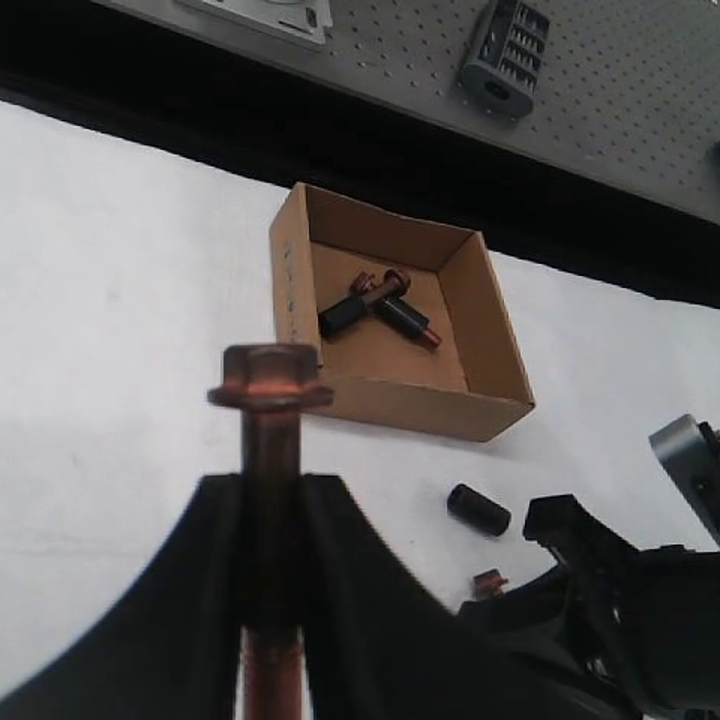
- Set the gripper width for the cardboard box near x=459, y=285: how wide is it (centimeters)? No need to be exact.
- 16 centimeters.
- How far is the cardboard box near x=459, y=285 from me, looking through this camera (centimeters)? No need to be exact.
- 53 centimeters.
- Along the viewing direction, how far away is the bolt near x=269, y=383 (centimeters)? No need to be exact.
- 11 centimeters.
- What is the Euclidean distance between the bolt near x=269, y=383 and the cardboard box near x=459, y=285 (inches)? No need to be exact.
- 18 inches.
